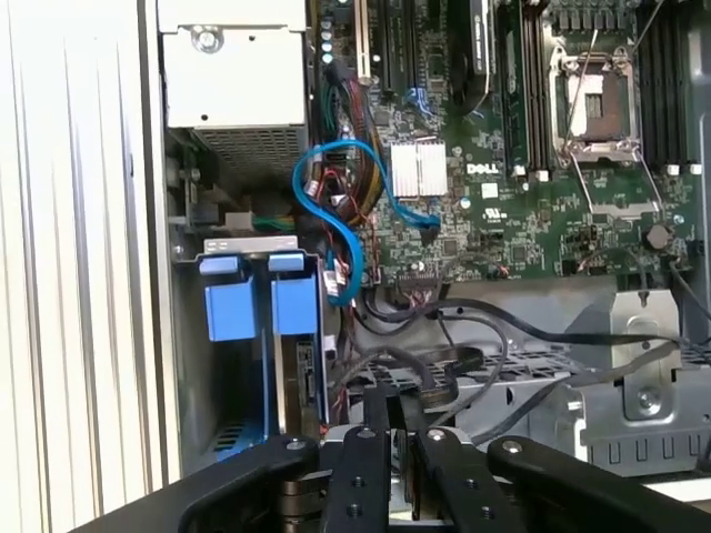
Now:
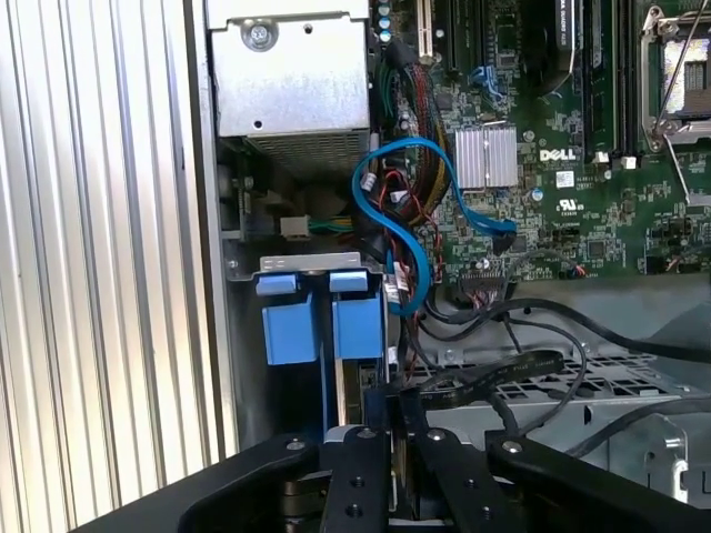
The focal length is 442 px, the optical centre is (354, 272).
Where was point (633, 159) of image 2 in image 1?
[546, 172]
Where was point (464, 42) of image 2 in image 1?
[399, 67]
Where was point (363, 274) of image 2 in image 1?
[300, 256]
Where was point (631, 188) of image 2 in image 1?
[546, 199]
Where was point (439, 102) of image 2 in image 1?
[377, 119]
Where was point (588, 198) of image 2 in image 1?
[510, 207]
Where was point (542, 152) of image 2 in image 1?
[469, 166]
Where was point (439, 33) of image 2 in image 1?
[376, 58]
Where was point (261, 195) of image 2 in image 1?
[207, 189]
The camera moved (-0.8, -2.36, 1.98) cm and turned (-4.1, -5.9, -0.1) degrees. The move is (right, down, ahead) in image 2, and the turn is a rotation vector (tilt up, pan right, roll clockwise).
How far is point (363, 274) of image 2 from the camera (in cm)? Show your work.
Same point in image 1: (300, 256)
Lens distortion: small
With the camera's turn undone = (300, 256) rotated by (4.1, 5.9, 0.1) degrees = (346, 224)
Disparity in y = 224 - 274 = -50 px
Pixels from centre = 224 - 272 = -48 px
Depth = (focal length · move down - pixels from centre · move ahead) / disparity = (442 · (-2.36) - (-48) · 1.98) / (-50) = (-1043.12 - (-95.04)) / (-50) = -948.08 / (-50) = 19.0 cm
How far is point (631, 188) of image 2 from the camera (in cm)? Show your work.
Same point in image 1: (546, 199)
Lens distortion: small
With the camera's turn undone = (546, 199) rotated by (4.1, 5.9, 0.1) degrees = (606, 162)
Disparity in y = 162 - 188 = -26 px
Pixels from centre = 162 - 272 = -110 px
Depth = (focal length · move down - pixels from centre · move ahead) / disparity = (442 · (-2.36) - (-110) · 1.98) / (-26) = (-1043.12 - (-217.8)) / (-26) = -825.32 / (-26) = 31.7 cm
